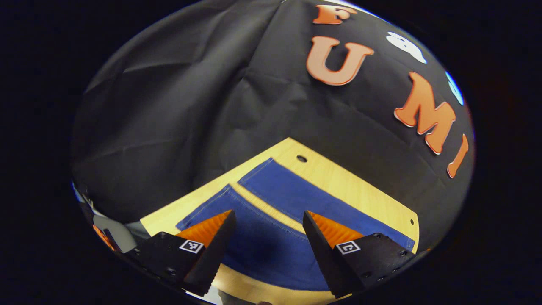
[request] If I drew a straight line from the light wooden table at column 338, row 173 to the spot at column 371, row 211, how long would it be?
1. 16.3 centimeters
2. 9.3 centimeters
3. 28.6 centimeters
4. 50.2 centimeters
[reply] 3. 28.6 centimeters
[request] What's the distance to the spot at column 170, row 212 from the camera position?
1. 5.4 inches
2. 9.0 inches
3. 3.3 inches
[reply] 2. 9.0 inches
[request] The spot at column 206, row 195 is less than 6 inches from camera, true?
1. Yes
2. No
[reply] 2. No
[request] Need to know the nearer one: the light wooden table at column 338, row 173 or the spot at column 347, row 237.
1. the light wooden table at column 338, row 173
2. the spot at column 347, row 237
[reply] 2. the spot at column 347, row 237
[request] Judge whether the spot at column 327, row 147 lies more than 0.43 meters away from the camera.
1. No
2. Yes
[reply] 2. Yes
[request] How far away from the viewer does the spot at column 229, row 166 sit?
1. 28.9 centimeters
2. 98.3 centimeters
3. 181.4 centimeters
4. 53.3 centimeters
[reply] 2. 98.3 centimeters
